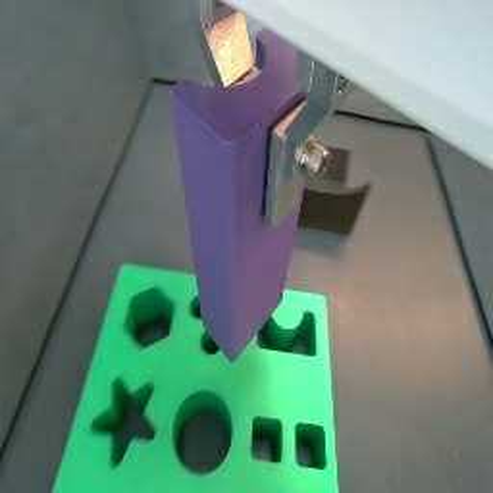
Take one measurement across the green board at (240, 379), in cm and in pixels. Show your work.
Physical size ≈ 22.8 cm
Opposite edges: (87, 379), (330, 379)
Size in the image = 330 − 87 = 243 px
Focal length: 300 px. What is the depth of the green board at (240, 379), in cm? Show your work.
Distance = focal length × physical size / size in the image = 300 × 22.8 / 243 = 28.1 cm
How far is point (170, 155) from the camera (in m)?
0.49
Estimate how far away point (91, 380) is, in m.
0.28
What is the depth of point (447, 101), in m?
0.06
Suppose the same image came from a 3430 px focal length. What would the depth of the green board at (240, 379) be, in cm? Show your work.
Distance = focal length × physical size / size in the image = 3430 × 22.8 / 243 = 321.8 cm
